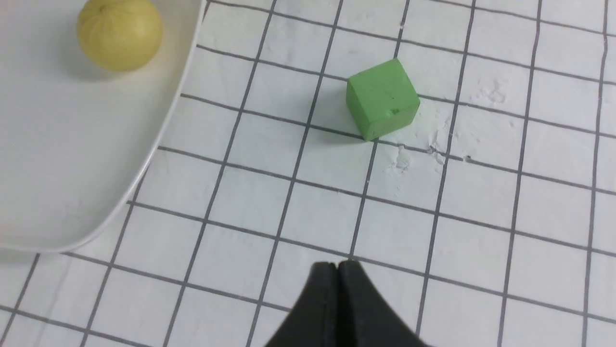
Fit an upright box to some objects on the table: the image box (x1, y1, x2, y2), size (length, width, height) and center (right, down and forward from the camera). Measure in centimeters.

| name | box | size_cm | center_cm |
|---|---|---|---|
| green cube | [346, 58, 420, 141] | [3.8, 3.7, 3.8] | [4.7, -4.4, 29.0] |

